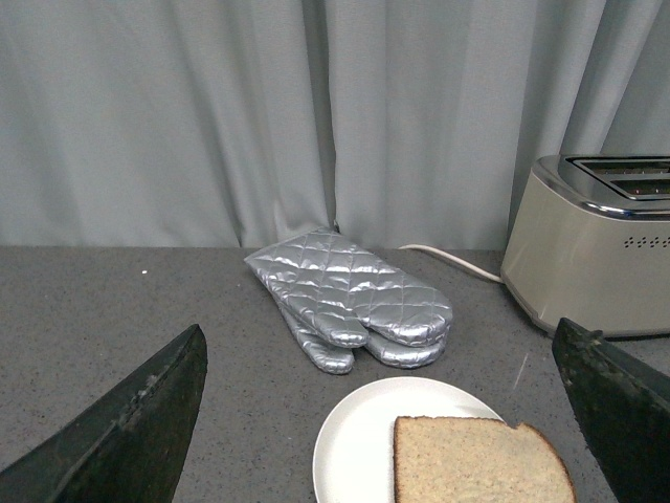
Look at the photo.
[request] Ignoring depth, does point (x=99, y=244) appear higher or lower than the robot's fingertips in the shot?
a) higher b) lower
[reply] a) higher
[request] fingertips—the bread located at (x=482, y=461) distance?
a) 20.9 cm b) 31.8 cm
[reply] b) 31.8 cm
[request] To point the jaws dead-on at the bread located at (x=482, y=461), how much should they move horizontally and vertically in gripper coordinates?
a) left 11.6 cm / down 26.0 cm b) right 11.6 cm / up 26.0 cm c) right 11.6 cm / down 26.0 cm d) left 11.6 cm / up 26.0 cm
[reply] c) right 11.6 cm / down 26.0 cm
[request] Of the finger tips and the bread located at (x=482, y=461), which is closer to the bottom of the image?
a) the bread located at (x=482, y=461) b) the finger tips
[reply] a) the bread located at (x=482, y=461)
